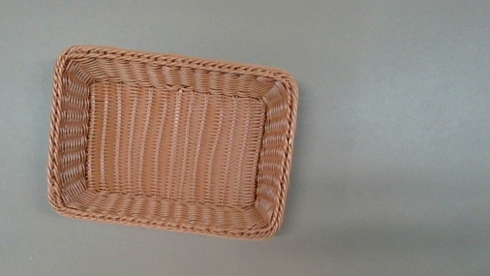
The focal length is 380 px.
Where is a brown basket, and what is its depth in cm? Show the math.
Location: (168, 141)
Edge pixels: (50, 127), (290, 157)
Apparent span = √((290 - 50)² + (157 - 127)²) = 242 px
Actual span ≈ 34.3 cm
Depth = focal length × actual span / apparent span = 380 × 34.3 / 242 = 53.9 cm
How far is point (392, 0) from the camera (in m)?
0.569
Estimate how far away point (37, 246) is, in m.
0.618
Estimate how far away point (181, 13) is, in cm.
57.2
